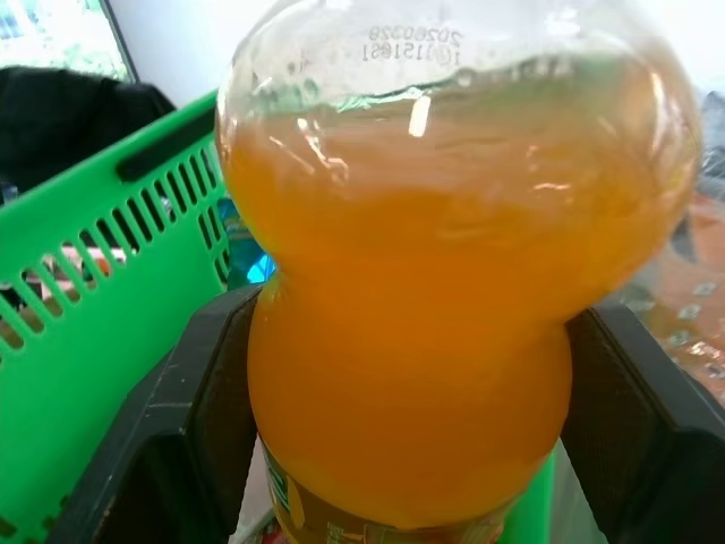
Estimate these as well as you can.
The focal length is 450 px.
the spot at (651, 380) range from camera: 0.061 m
the spot at (673, 435) camera depth: 0.057 m
range the spot at (252, 387) to the spot at (639, 511): 0.062 m
Euclidean distance the spot at (519, 476) to the spot at (673, 435): 0.024 m
